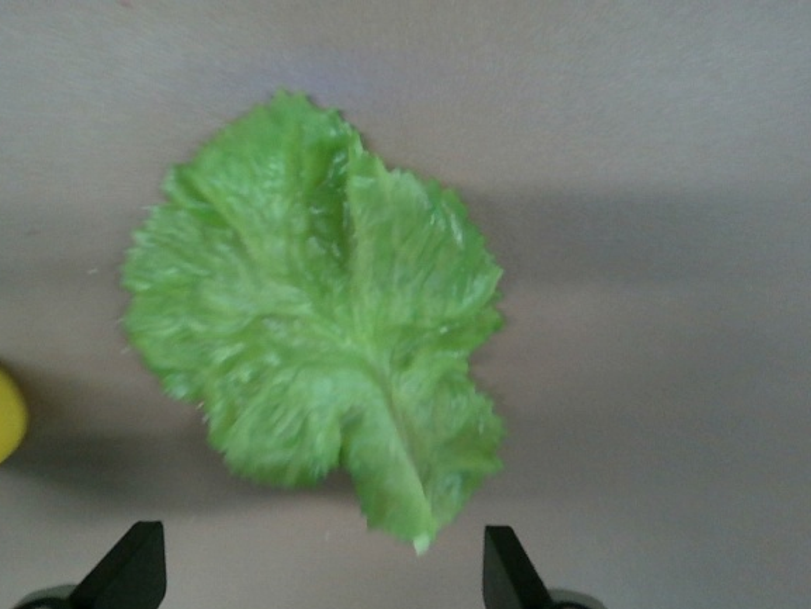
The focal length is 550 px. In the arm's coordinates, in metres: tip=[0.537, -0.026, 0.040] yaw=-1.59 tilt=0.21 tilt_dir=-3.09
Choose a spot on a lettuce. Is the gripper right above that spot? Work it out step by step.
Lettuce: at (309, 284)
Where the gripper would land: (333, 452)
Error right in the picture: about -0.004 m
Error up in the picture: about 0.071 m
Picture right, in the arm's axes = (cos(yaw), sin(yaw)) = (cos(-1.59), sin(-1.59)) = (-0.019, -1.000)
Picture up, in the arm's axes = (-sin(yaw), cos(yaw)) = (1.000, -0.019)
Move = error right * picture right + error up * picture up = -0.004 * (-0.019, -1.000) + 0.071 * (1.000, -0.019) = (0.071, 0.003) m
Goal = tip + move = (0.537, -0.026) + (0.071, 0.003) = (0.608, -0.023) m
Distance to move = sqrt(0.071^2 + 0.003^2) = 0.071 m
Lined up (within 0.02 m)? 0.071 >= 0.02, so no
